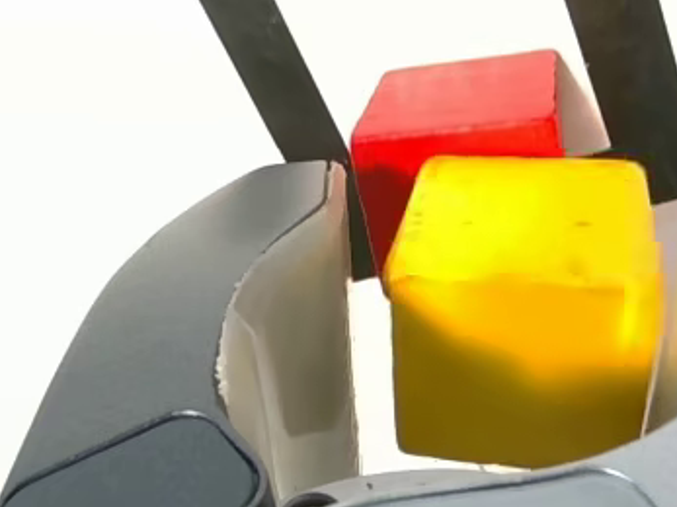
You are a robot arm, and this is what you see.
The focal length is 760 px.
> Please determine how far apart the surface at (223, 73) and the red cube @ (463, 116) are. In meters, please. No need to be exact.
About 0.07 meters
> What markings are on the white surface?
It has dark, straight strips running across it.
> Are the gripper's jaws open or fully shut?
They are open, with a gap between them.
> If you measured straight from the surface at (674, 207) to the yellow cube @ (525, 311) with a ruler, what would you get (meters)? No need to be exact.
About 0.10 meters
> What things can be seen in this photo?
A yellow cube, a red cube, dark strips on a white surface, and parts of a grey gripper are in view.
> How far back from the lens is the yellow cube @ (525, 311) (meters)? No need to be exact.
About 0.11 meters
> In this image, which is closer: the red cube @ (463, 116) or the surface at (594, 108)?
The red cube @ (463, 116)
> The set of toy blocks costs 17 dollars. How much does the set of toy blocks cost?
17 dollars
